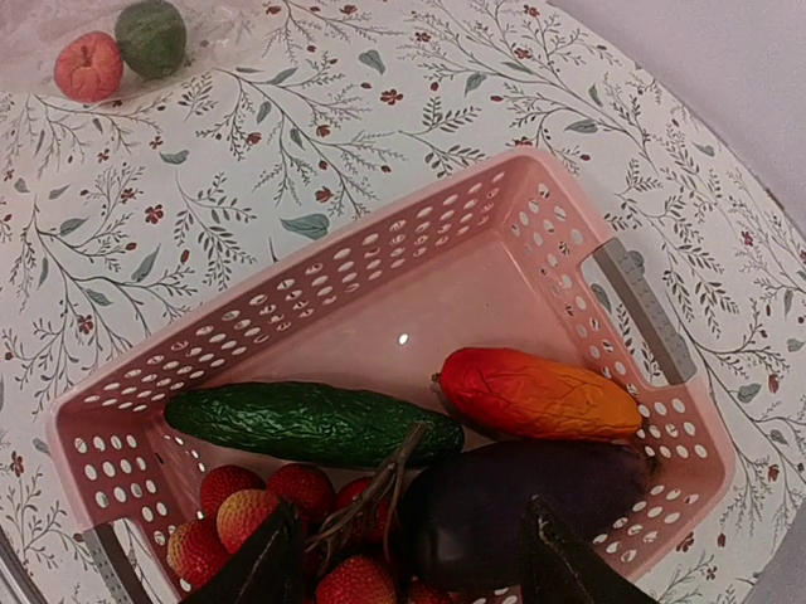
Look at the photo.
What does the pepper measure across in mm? 42mm
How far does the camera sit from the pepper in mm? Somewhere near 204mm.
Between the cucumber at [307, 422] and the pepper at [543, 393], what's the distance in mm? It's about 118mm.
